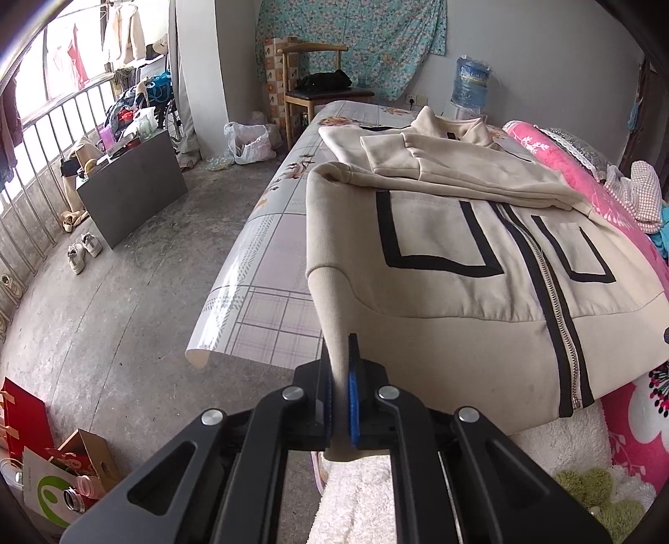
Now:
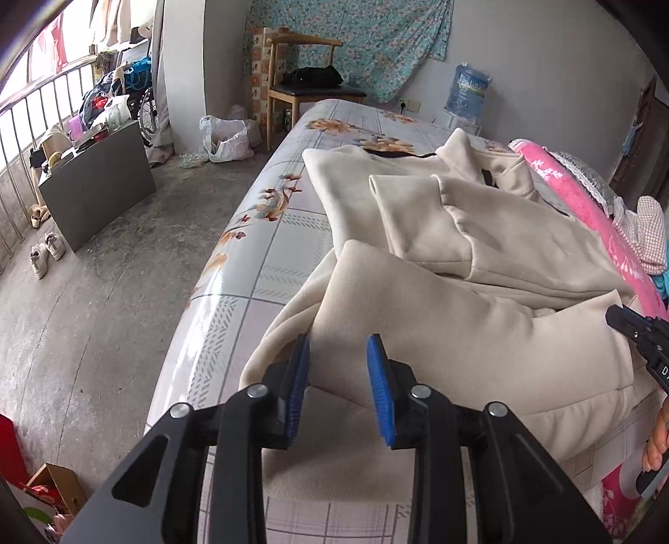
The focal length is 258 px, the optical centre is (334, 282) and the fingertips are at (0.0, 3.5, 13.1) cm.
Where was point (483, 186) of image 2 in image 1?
[442, 138]
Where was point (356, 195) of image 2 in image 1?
[353, 148]
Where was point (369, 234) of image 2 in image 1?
[360, 161]
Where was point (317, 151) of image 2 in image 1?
[326, 130]
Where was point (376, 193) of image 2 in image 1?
[363, 143]
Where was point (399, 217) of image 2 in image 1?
[375, 152]
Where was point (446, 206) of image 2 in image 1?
[408, 148]
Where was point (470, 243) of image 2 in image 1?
[418, 160]
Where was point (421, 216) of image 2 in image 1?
[390, 151]
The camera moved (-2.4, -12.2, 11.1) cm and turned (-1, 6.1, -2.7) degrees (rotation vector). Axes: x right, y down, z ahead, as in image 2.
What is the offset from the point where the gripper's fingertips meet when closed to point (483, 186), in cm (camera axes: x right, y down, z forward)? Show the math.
Same point in image 1: (442, 138)
Lens distortion: large, but it mostly cancels out here
With the camera's turn undone = (442, 138) rotated by (1, -6.1, 2.7) degrees = (418, 142)
Shift in x = 418 - 483 = -65 px
Pixels from centre = 418 - 334 = 84 px
Depth = (focal length * move right - pixels from centre * move ahead) / shift = (258 * (-2.4) - 84 * 11.1) / (-65) = (-619.2 - 932.4) / (-65) = -1551.6 / (-65) = 23.9 cm
Right of the camera ~ 16.7 cm
Down from the camera ~ -10.7 cm
From the fingertips = (right, down, depth) - fingertips = (16.7, -10.7, 23.9) - (0.0, 3.5, 13.1) = (16.7, -14.2, 10.8) cm
Would the fingertips close on that exact spot? no
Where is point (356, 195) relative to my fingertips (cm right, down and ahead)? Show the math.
Same point in image 1: (353, 148)
Lens distortion: too large to triangulate
Depth by eye ~ 21.8 cm
Right of the camera ~ 1.9 cm
Down from the camera ~ -7.6 cm
From the fingertips = (right, down, depth) - fingertips = (1.9, -7.6, 21.8) - (0.0, 3.5, 13.1) = (1.9, -11.1, 8.7) cm
Would the fingertips close on that exact spot? no
